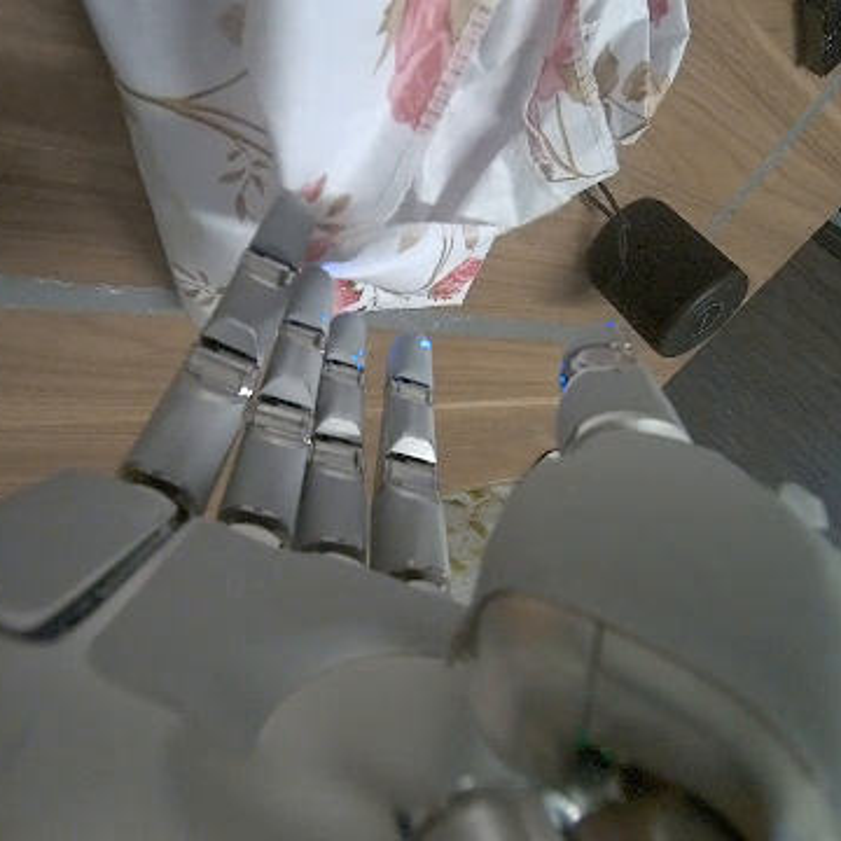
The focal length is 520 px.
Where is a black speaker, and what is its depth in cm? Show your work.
Location: (671, 276)
Edge pixels: (605, 225), (719, 329)
Size in the image = √((719 - 605)² + (329 - 225)²) = 154 px
True size ≈ 12.0 cm
Distance from the camera = focal length × true size / size in the image = 520 × 12.0 / 154 = 40.5 cm
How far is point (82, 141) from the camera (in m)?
0.233
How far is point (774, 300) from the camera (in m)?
1.575
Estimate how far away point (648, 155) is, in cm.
39.6
